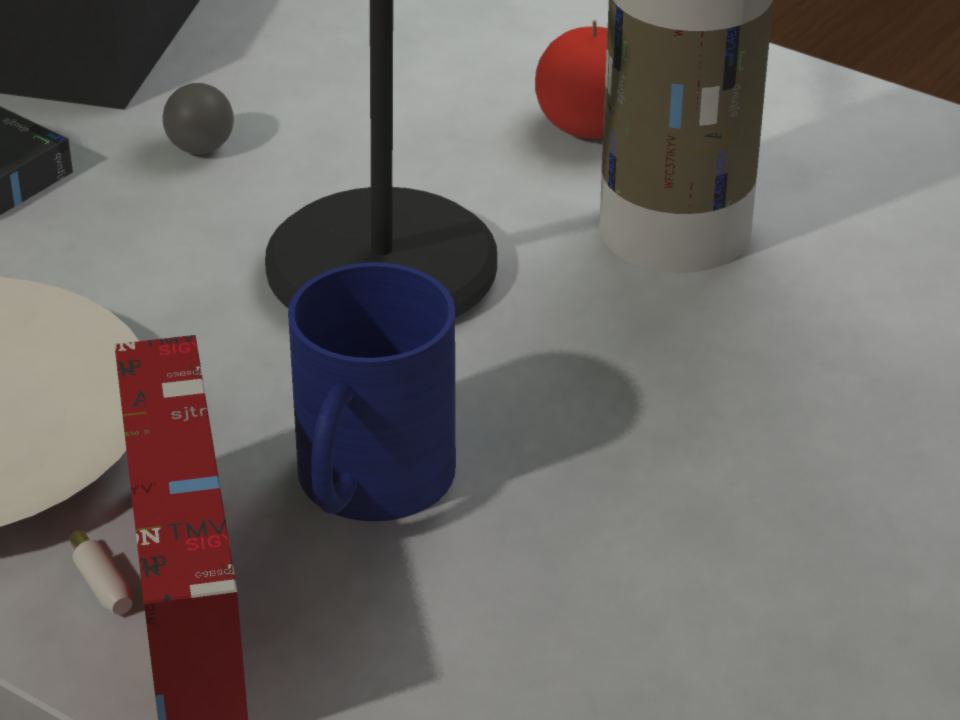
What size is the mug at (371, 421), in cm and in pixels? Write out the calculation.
Actual size ≈ 12.6 cm
Opposite edges: (370, 263), (373, 520)
Size in pixels = √((373 − 370)² + (520 − 263)²) = 257 px
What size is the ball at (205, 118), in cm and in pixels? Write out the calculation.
Actual size ≈ 4.2 cm
Opposite edges: (162, 118), (233, 118)
Size in pixels = 233 − 162 = 71 px
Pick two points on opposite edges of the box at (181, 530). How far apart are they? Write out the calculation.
Actual size ≈ 3.9 cm
Opposite edges: (136, 536), (226, 526)
Size in pixels = √((226 − 136)² + (536 − 526)²) = 91 px
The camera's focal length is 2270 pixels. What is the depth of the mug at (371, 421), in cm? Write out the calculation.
Depth = focal length × actual size / size in pixels = 2270 × 12.6 / 257 = 111.3 cm
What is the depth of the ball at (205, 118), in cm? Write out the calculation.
Depth = focal length × actual size / size in pixels = 2270 × 4.2 / 71 = 134.3 cm
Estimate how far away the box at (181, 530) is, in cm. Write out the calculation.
Depth = focal length × actual size / size in pixels = 2270 × 3.9 / 91 = 97.3 cm
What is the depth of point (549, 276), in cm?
127.4
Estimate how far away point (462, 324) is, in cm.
123.8
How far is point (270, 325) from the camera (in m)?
1.237
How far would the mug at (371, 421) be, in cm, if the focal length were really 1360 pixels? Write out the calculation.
Depth = focal length × actual size / size in pixels = 1360 × 12.6 / 257 = 66.7 cm
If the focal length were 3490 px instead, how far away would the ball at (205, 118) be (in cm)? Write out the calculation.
Depth = focal length × actual size / size in pixels = 3490 × 4.2 / 71 = 206.5 cm
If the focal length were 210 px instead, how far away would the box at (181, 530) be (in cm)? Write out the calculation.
Depth = focal length × actual size / size in pixels = 210 × 3.9 / 91 = 9.0 cm
